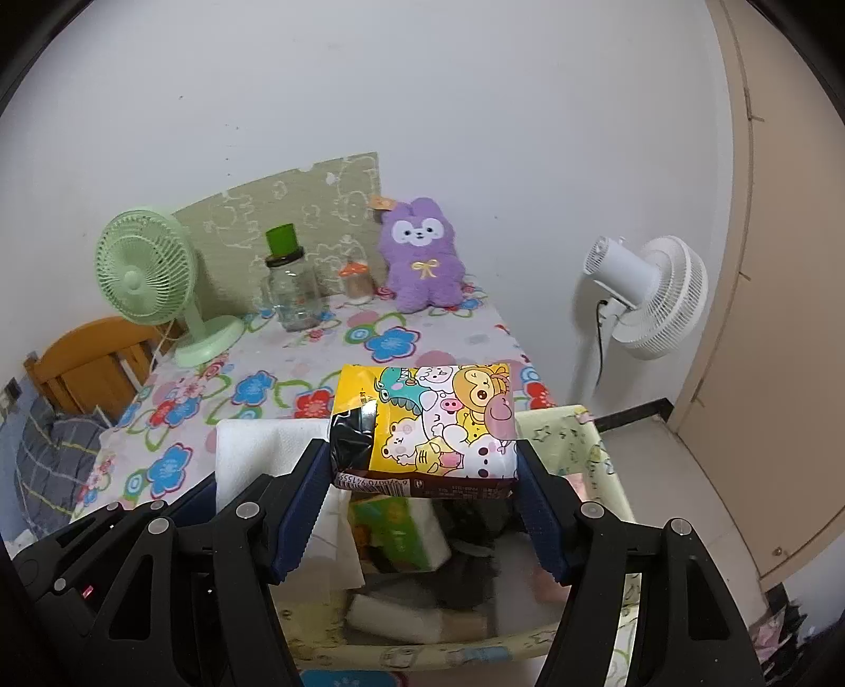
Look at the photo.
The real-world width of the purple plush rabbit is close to 12.1 cm.
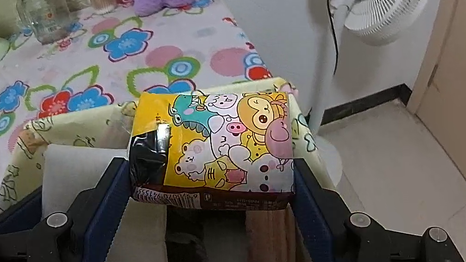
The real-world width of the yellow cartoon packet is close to 4.8 cm.
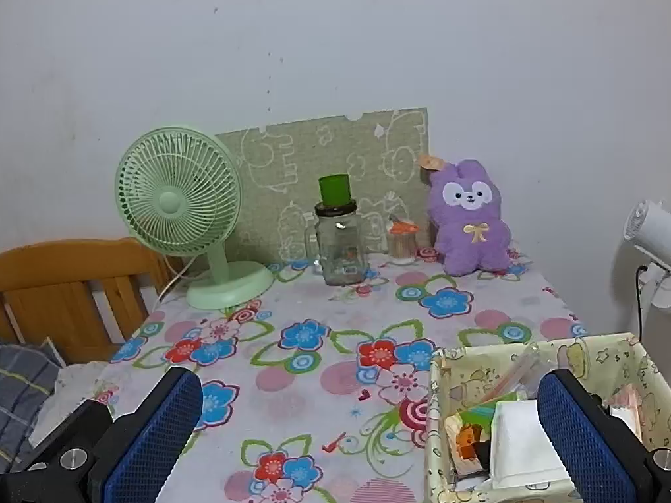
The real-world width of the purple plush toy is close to 11.9 cm.
